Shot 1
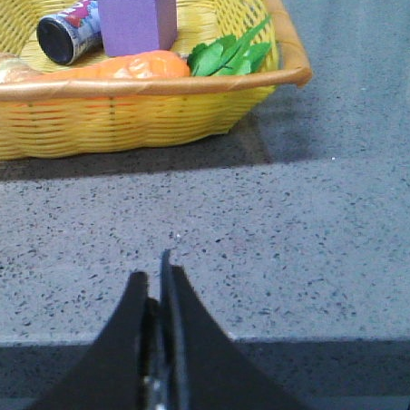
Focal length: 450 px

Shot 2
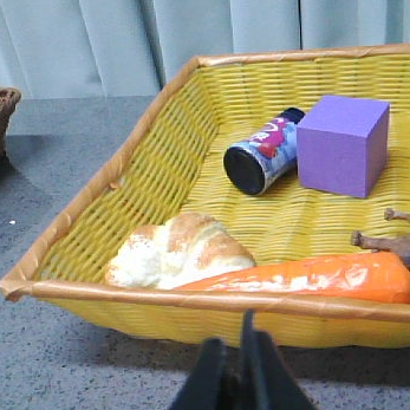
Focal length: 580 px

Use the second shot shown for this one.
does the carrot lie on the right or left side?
right
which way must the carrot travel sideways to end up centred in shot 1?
right
